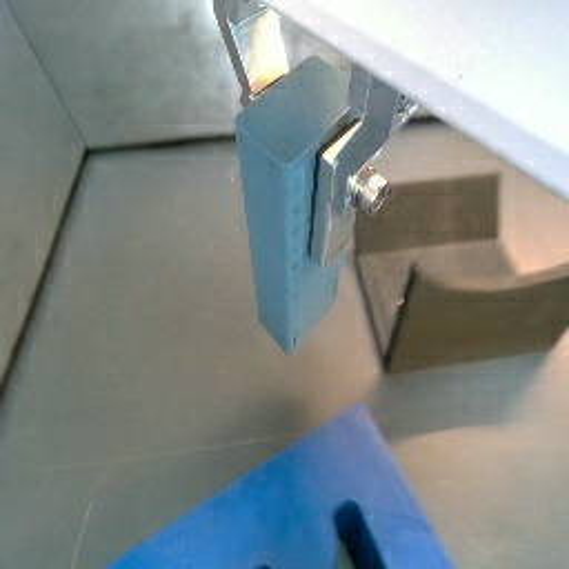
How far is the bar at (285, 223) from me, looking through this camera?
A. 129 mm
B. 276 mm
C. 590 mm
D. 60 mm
A.
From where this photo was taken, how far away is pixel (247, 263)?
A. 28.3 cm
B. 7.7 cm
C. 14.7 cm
A.
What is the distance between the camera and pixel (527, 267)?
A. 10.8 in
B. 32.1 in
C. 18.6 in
A.
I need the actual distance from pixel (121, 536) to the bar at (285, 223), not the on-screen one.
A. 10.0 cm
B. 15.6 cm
B.
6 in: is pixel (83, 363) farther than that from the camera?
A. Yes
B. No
A.
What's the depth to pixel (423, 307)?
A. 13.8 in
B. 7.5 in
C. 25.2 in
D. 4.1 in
B.
